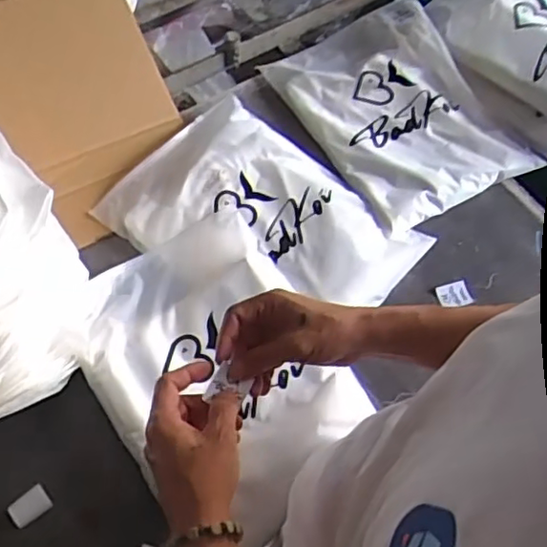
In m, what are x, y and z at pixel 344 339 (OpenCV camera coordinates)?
(0.060, 0.056, 0.548)

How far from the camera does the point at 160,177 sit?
828mm

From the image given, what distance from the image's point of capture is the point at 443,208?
858 millimetres

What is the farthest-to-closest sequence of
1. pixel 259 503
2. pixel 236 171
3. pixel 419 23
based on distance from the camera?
pixel 419 23
pixel 236 171
pixel 259 503

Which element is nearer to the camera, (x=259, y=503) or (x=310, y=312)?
(x=310, y=312)

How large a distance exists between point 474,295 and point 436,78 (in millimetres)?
319

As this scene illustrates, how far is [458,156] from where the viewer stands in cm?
87.5

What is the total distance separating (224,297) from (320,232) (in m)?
0.154

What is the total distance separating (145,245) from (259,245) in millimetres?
143

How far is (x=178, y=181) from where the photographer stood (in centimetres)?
83.6

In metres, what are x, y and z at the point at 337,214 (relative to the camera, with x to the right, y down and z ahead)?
(0.082, -0.076, 0.826)

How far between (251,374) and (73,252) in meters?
0.328

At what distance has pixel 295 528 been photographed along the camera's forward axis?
22.18 inches

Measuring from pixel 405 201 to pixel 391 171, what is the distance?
0.169 feet

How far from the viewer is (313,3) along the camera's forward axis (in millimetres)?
2034

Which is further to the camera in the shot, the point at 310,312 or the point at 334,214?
the point at 334,214

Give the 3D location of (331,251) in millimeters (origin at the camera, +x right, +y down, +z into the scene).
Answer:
(73, -27, 802)

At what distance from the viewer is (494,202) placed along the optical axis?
34.49 inches

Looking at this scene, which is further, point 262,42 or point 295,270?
point 262,42

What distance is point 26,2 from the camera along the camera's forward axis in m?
0.857

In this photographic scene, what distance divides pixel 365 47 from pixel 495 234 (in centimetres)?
34.9

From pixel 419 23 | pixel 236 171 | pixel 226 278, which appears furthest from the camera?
pixel 419 23

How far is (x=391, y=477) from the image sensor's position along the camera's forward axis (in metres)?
0.397
